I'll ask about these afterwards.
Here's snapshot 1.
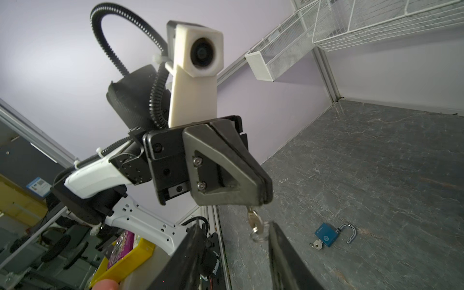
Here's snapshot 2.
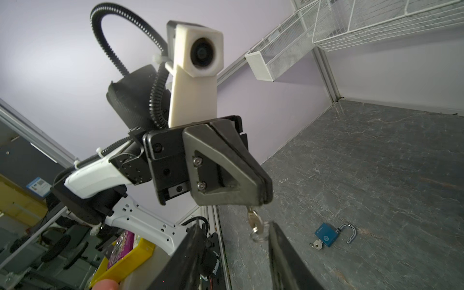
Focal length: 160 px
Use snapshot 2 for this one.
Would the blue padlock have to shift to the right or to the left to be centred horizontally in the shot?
left
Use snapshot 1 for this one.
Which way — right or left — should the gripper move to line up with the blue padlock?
right
